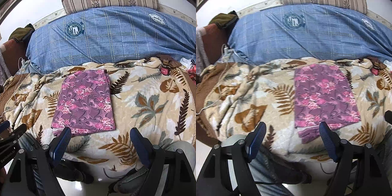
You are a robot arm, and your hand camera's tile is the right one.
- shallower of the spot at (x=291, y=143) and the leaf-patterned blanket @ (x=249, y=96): The spot at (x=291, y=143).
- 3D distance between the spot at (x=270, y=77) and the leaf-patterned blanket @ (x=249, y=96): 134 mm.
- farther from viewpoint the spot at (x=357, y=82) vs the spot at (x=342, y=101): The spot at (x=357, y=82).
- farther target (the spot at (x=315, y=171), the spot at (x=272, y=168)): The spot at (x=315, y=171).
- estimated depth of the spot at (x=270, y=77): 428 mm.
